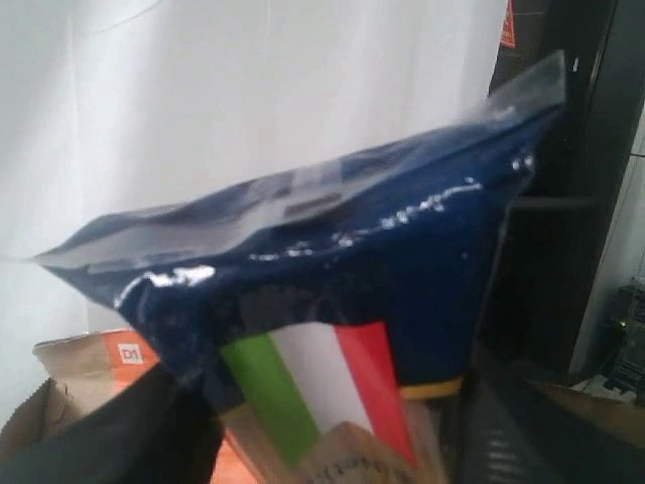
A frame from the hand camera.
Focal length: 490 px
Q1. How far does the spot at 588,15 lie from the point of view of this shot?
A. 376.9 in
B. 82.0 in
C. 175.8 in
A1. B. 82.0 in

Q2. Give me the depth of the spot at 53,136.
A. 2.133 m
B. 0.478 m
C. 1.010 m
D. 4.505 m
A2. B. 0.478 m

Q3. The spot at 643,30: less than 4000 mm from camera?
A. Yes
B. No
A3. A. Yes

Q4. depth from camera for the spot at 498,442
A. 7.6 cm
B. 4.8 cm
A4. A. 7.6 cm

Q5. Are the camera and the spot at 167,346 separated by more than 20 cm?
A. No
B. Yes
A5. A. No

